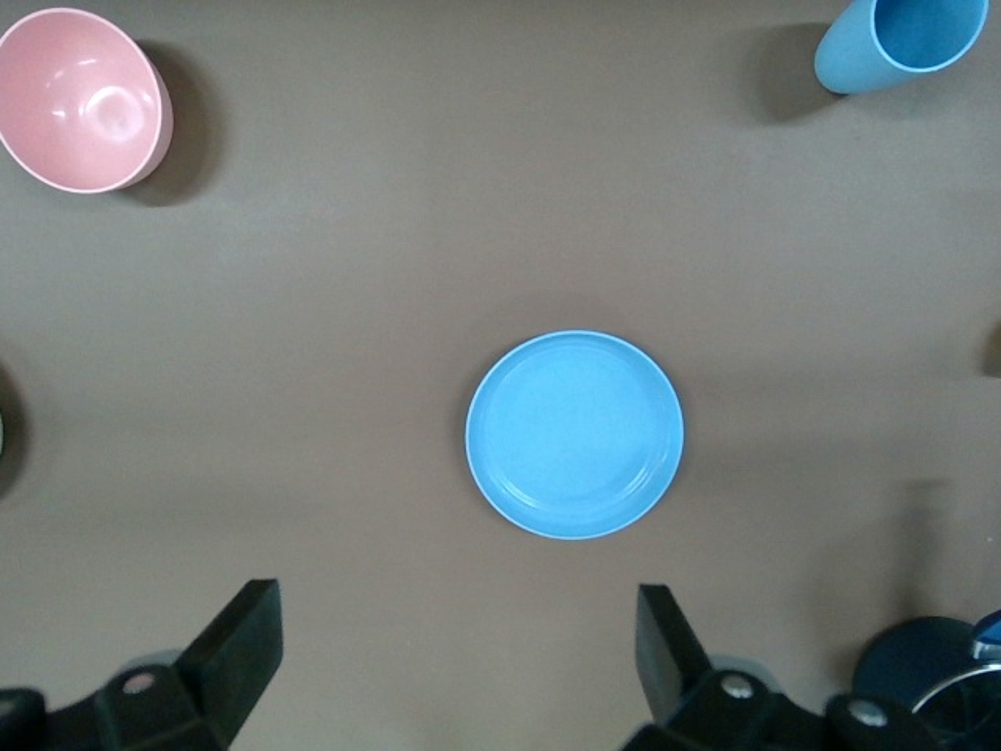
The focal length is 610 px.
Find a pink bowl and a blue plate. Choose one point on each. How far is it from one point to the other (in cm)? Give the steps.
Pink bowl: at (85, 102), depth ≈ 50.5 cm
Blue plate: at (574, 429), depth ≈ 56.7 cm
Offset in the image plane ≈ 50.4 cm
Depth offset = 56.7 - 50.5 = 6.2 cm
Distance = √(offset in the image plane² + depth offset²) = √(50.4² + 6.2²) = 50.8 cm
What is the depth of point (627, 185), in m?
0.527
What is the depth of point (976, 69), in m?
0.506
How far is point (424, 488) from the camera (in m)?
0.585
